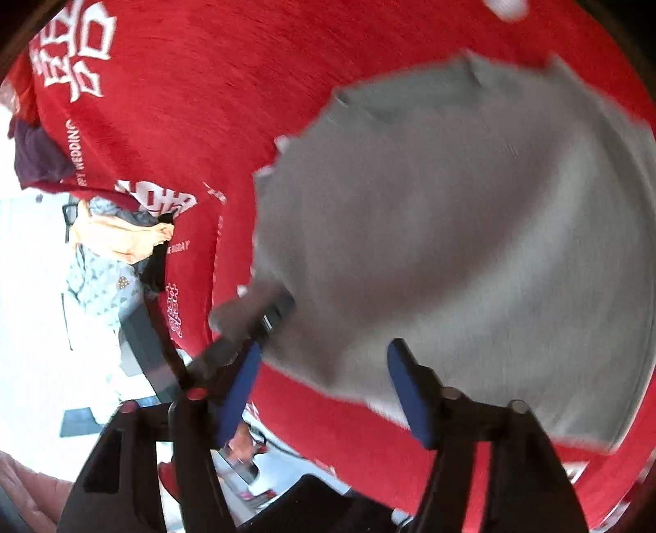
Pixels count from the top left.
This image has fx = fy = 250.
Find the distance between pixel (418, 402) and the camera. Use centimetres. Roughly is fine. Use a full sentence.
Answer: From where the picture was taken, pixel (418, 402) is about 8 centimetres away.
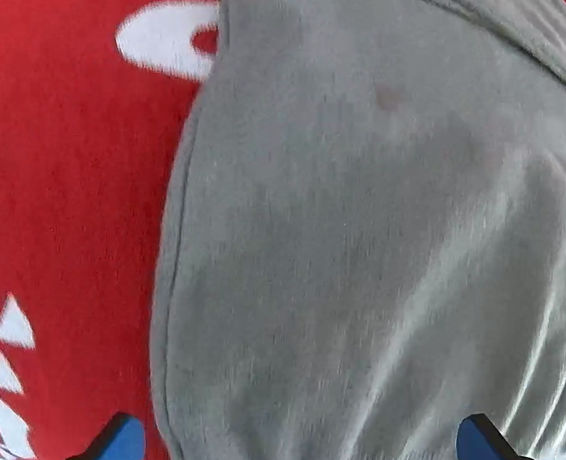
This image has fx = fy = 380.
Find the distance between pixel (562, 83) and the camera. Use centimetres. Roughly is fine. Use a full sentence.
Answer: From where the picture was taken, pixel (562, 83) is about 25 centimetres away.
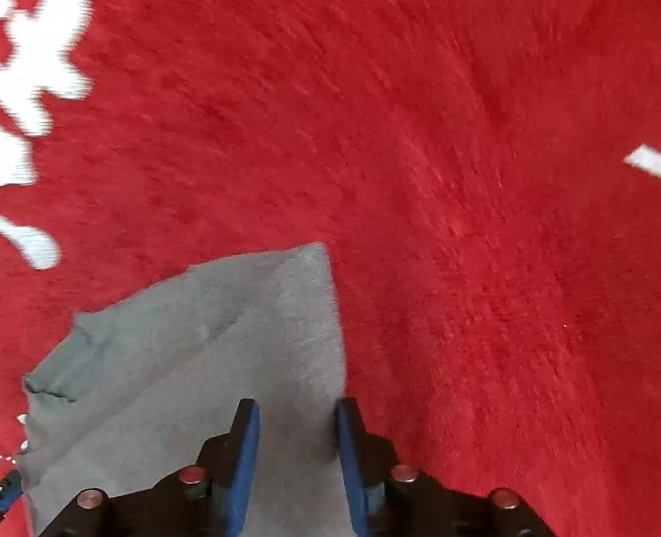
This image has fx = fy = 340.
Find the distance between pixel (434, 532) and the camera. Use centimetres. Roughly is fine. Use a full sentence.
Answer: From where the picture was taken, pixel (434, 532) is about 6 centimetres away.
